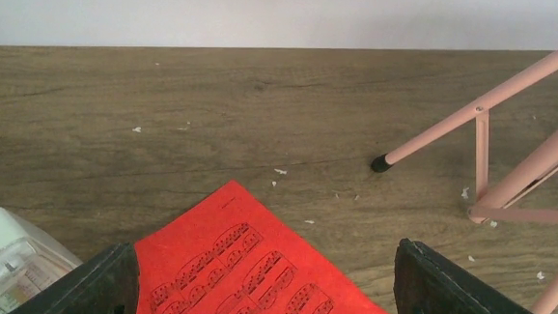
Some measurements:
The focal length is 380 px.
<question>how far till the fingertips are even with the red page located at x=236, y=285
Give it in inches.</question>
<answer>7.6 in</answer>
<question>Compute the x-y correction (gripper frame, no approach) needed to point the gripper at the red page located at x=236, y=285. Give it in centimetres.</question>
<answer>left: 2.8 cm, then down: 21.9 cm</answer>
